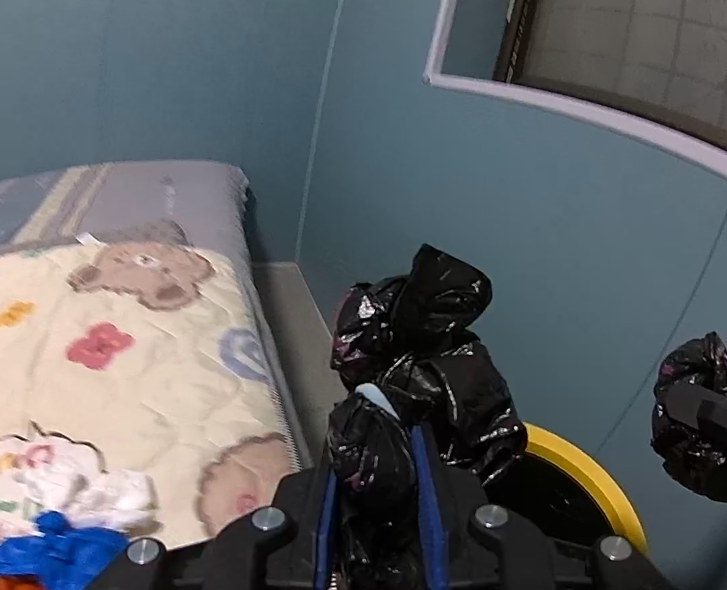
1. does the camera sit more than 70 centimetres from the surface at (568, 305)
No.
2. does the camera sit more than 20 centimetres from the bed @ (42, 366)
Yes.
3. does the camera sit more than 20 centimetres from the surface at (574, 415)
Yes.
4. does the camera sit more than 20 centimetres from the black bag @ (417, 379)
No.
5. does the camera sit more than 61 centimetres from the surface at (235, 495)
No.
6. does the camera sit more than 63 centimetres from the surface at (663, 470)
No.
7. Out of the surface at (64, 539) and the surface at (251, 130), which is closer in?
The surface at (64, 539).
